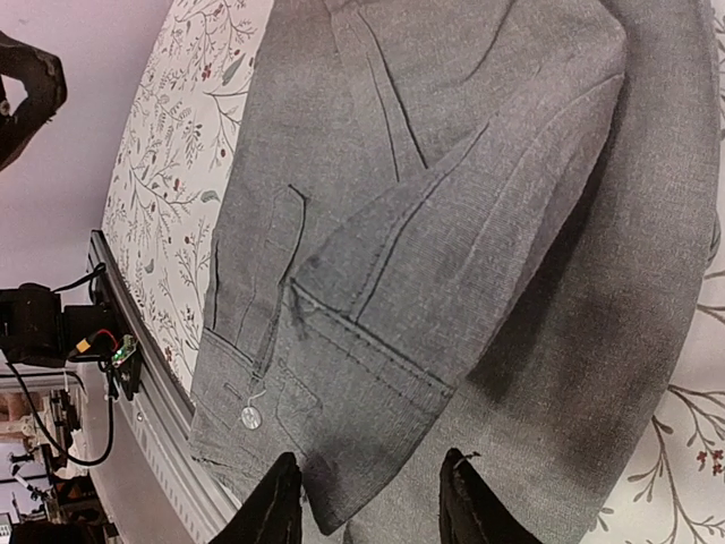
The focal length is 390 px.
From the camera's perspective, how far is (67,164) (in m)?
0.43

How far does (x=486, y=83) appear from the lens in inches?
5.09

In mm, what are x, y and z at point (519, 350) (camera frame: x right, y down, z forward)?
(52, 27, 120)

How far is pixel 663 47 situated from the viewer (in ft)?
0.28

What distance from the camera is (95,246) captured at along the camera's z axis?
50.5 cm

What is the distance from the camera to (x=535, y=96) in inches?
3.41

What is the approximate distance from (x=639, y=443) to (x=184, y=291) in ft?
1.00

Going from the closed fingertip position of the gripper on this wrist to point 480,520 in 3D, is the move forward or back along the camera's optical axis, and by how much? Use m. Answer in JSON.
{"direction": "back", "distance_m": 0.036}

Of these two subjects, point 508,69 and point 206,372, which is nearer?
point 508,69

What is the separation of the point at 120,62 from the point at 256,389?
0.52 meters

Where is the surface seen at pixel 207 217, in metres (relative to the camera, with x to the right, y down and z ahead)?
(-0.115, -0.039, 0.267)

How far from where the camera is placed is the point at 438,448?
0.14 metres

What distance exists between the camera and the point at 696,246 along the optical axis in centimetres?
8.3

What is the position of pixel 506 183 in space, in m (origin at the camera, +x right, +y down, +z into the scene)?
(0.032, -0.019, 0.081)

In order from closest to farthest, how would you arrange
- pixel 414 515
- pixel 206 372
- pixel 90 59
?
pixel 414 515 < pixel 206 372 < pixel 90 59

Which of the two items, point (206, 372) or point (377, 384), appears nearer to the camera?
point (377, 384)

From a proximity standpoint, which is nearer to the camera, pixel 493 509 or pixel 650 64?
pixel 493 509

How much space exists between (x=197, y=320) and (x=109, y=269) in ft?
0.88

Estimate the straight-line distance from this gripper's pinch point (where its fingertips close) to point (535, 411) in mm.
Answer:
60

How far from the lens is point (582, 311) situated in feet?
0.35

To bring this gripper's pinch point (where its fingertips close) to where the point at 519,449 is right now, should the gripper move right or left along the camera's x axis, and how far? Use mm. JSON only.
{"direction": "right", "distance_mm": 53}

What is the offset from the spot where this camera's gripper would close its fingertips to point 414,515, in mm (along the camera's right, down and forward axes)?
(20, 53, 49)

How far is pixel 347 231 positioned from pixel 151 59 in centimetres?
50.6

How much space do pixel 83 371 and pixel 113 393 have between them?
0.24 meters

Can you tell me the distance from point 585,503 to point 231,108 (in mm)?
307

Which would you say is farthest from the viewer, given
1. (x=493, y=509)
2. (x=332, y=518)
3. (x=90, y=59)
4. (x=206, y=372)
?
(x=90, y=59)

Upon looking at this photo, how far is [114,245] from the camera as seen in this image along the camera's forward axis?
42.9cm
